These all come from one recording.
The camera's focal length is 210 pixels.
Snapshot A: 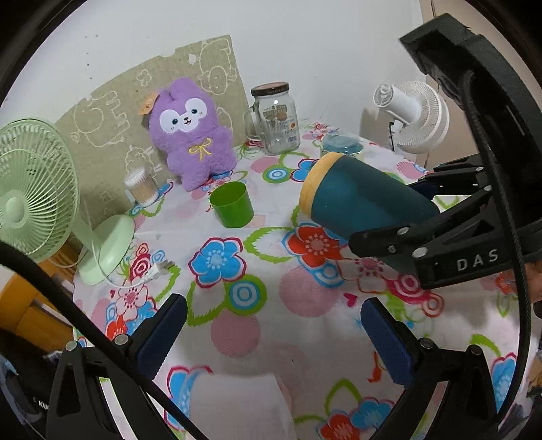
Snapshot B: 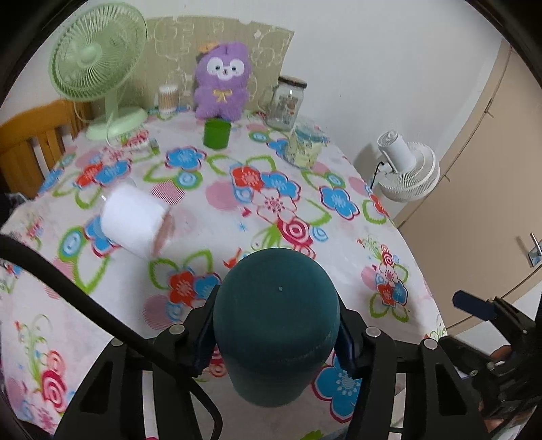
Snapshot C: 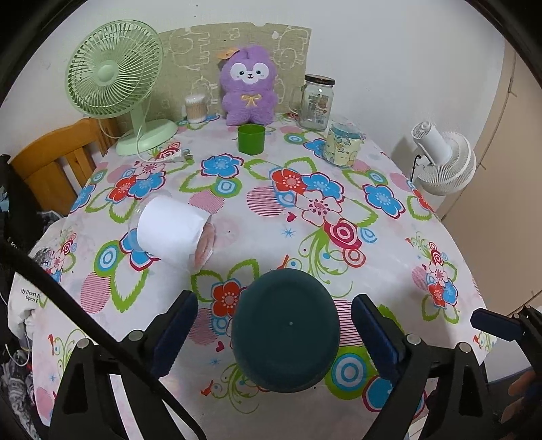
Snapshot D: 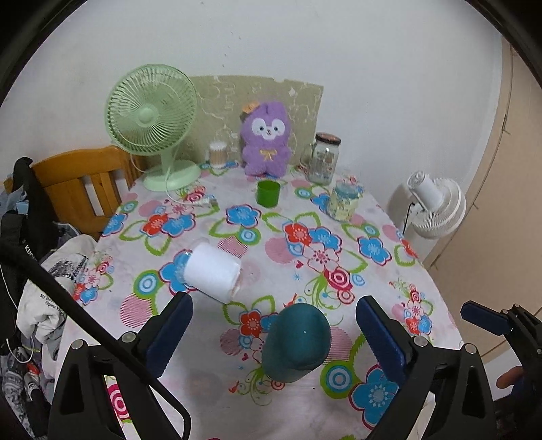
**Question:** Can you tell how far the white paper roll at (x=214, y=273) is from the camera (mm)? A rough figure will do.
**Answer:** 256

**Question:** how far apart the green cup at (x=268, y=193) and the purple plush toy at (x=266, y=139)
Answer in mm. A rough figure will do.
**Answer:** 186

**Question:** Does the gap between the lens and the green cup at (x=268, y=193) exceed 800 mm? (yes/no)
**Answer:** no

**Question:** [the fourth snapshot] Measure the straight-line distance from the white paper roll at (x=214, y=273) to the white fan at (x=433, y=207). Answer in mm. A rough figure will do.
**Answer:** 829

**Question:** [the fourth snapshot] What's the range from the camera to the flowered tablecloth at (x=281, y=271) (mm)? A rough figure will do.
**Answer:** 343

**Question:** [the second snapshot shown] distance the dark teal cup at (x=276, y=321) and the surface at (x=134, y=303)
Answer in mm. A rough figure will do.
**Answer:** 184

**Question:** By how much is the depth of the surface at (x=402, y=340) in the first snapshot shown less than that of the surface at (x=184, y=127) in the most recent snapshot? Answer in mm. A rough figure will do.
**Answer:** 322

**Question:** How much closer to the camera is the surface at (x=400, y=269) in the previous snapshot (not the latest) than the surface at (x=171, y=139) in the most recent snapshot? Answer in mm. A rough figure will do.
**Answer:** 158

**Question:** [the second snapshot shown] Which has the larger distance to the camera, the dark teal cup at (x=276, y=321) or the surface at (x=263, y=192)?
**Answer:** surface at (x=263, y=192)

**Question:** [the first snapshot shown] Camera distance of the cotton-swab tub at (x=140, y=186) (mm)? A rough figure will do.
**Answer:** 354

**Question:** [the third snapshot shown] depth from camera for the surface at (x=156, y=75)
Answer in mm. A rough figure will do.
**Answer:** 267

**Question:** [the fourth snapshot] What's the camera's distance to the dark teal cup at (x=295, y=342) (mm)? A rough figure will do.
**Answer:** 147

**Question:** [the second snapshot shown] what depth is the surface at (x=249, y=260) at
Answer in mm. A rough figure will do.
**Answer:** 91

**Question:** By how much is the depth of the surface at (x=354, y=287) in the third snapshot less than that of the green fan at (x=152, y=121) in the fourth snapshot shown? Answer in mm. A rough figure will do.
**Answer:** 114

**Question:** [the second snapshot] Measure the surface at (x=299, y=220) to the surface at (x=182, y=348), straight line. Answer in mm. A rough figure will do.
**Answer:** 257

